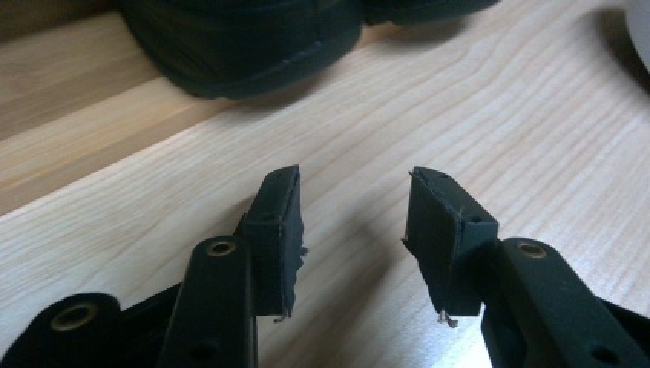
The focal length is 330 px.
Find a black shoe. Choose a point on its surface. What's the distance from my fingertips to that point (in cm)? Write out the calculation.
Where the fingertips would meet: at (353, 206), depth ≈ 11.4 cm
Black shoe: at (233, 49), depth ≈ 10.3 cm
Ahead = object depth - fingertip depth = 10.3 - 11.4 = -1.1 cm
Right of the fingertips ≈ -3.8 cm
Down from the fingertips ≈ -4.9 cm
Straight-line distance = √(ahead² + right² + down²) = √((-1.1)² + (-3.8)² + (-4.9)²) = 6.3 cm
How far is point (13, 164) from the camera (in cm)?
11.0
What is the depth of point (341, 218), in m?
0.12
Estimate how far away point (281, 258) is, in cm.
7.2
